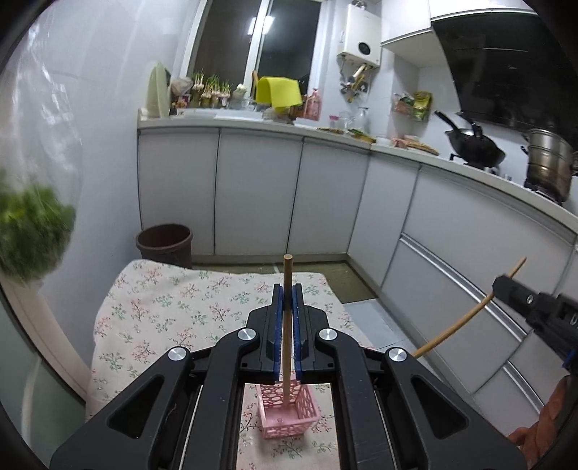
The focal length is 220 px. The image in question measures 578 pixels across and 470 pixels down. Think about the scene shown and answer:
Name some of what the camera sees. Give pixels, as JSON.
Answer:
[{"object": "brown bin", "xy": [164, 244]}, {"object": "pink basket", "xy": [288, 409]}]

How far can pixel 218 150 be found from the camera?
0.920 m

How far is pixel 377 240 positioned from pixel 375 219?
0.110m

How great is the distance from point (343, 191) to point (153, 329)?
108.9 cm

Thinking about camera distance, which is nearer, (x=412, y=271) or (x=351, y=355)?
(x=351, y=355)

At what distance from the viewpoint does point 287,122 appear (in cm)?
130.1

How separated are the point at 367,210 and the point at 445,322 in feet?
2.380

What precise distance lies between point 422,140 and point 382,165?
2.112 ft

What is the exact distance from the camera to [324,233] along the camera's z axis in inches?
50.20

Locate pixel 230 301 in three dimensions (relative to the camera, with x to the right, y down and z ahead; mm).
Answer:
(-148, 162, 527)

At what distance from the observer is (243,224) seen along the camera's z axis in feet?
3.645

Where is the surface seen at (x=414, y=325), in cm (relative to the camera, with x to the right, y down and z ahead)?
(55.2, 39.4, 80.9)

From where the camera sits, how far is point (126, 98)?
1.834ft

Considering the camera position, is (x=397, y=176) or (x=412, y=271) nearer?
(x=412, y=271)

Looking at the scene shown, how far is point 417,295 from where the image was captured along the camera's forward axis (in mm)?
814

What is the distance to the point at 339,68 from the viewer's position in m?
1.311

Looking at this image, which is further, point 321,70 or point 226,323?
point 321,70

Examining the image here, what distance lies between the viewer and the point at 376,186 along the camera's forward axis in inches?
42.90
